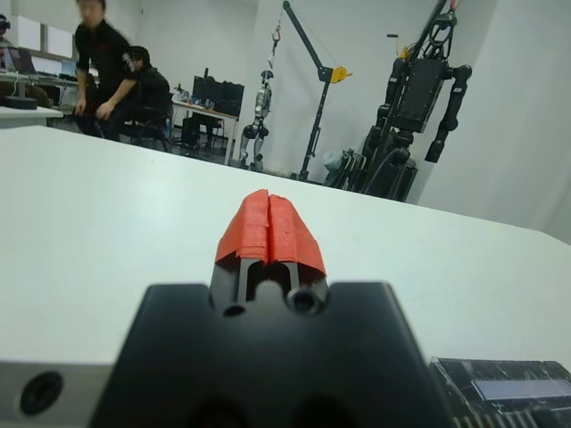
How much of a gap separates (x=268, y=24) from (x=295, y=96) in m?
0.801

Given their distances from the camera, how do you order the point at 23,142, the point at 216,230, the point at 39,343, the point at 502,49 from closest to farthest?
the point at 39,343 → the point at 216,230 → the point at 23,142 → the point at 502,49

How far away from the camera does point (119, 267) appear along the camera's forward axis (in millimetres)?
223

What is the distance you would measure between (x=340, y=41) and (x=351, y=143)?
111.0 cm

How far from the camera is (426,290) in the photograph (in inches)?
12.19

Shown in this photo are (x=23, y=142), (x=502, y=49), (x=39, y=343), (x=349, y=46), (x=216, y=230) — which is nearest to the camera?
(x=39, y=343)

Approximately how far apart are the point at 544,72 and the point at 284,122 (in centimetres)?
243.6

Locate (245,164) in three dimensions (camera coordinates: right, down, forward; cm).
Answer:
(-29.0, -76.8, 344.6)

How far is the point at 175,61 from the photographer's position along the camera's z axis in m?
3.839

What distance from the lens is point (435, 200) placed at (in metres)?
2.580

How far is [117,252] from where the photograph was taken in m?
0.241

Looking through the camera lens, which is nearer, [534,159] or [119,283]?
[119,283]

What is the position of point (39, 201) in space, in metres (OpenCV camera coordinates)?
(-0.256, -0.026, 0.298)

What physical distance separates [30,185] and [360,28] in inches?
140.00

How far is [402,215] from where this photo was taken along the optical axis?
61.7 cm

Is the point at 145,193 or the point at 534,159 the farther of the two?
the point at 534,159

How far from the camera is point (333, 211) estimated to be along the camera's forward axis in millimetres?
523

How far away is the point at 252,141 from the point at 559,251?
3056 mm

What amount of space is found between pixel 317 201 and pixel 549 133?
9.918 feet

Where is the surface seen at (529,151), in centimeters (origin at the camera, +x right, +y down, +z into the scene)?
(234.2, -65.6, 234.9)

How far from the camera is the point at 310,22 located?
9.602 ft

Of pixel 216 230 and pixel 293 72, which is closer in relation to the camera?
pixel 216 230

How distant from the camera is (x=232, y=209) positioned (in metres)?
0.406
